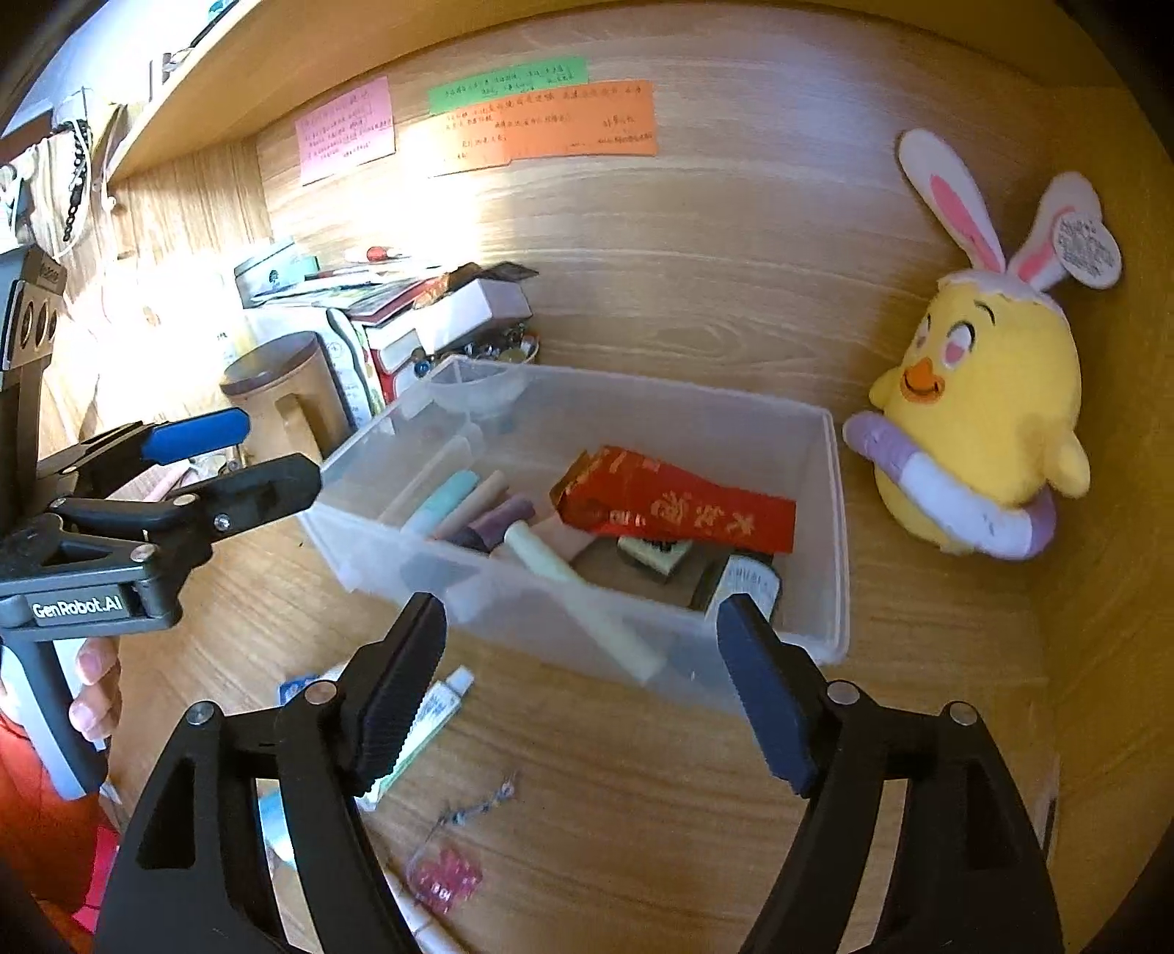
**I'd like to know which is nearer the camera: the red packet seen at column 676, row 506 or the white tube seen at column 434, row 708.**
the white tube

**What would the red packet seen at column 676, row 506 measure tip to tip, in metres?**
around 0.136 metres

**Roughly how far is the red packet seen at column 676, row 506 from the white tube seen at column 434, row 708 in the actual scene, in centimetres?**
around 16.0 centimetres

